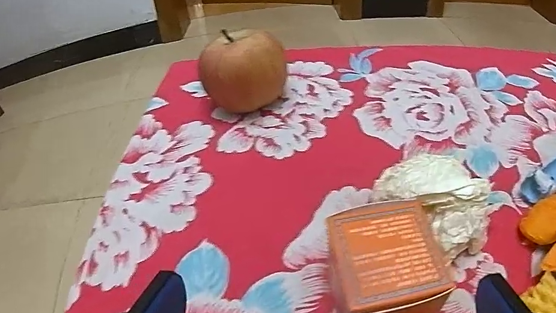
Is the apple farther from the camera than the orange box, or is it the other way around?
Answer: The apple
